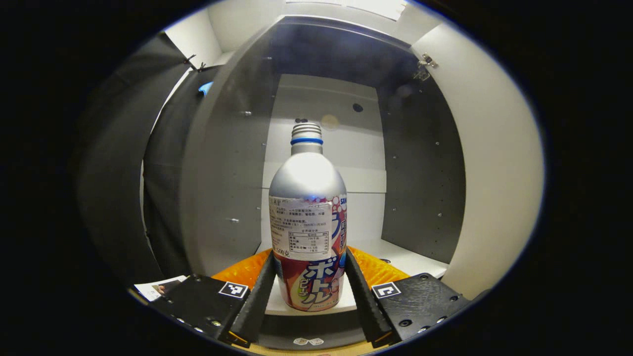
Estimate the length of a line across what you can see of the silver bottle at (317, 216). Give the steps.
Actual span ≈ 5.1 cm
Edges: (269, 216), (346, 216)
Span in the image = 346 - 269 = 77 px
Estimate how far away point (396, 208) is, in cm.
37.9
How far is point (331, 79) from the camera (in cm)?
46.7
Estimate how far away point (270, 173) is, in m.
0.394
